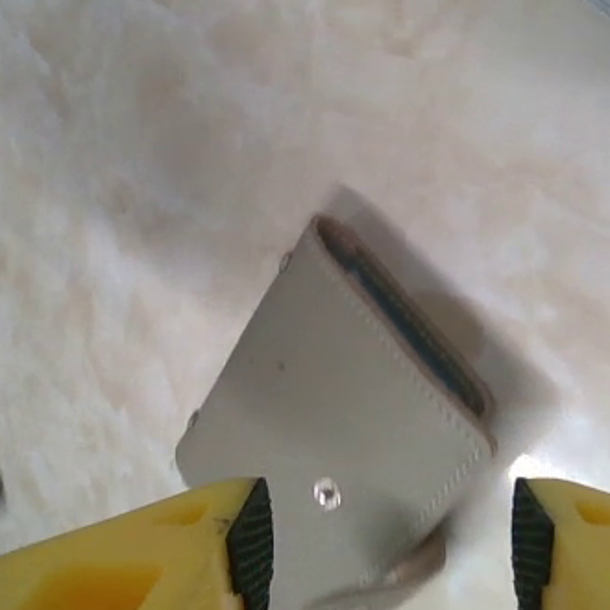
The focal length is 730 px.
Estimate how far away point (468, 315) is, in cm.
18.6
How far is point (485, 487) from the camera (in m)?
0.186
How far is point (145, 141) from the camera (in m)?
0.271
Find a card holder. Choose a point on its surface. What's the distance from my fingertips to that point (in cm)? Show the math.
Where the fingertips would meet: pixel (393, 513), depth ≈ 9.3 cm
Card holder: pixel (344, 402), depth ≈ 19.2 cm
Ahead = object depth - fingertip depth = 19.2 - 9.3 = 9.9 cm
Right of the fingertips ≈ -1.2 cm
Down from the fingertips ≈ 0.8 cm
Distance = √(ahead² + right² + down²) = √(9.9² + (-1.2)² + 0.8²) = 10.0 cm
